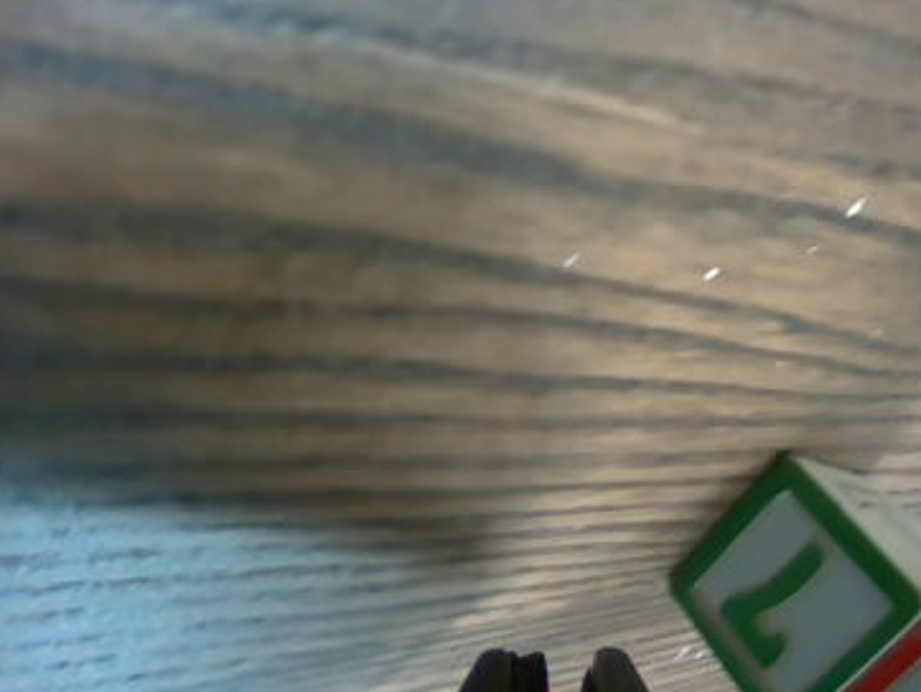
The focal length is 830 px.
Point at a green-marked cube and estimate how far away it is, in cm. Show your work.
Position in the image: (817, 573)
Endpoints: (750, 490), (872, 659)
Span in the image = sqrt((872 - 750)^2 + (659 - 490)^2) = 208 px
Physical span ≈ 2.9 cm
Distance from the camera = focal length * physical span / span in the image = 830 * 2.9 / 208 = 11.6 cm
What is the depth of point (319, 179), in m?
0.061
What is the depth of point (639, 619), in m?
0.138
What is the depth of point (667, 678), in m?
0.162
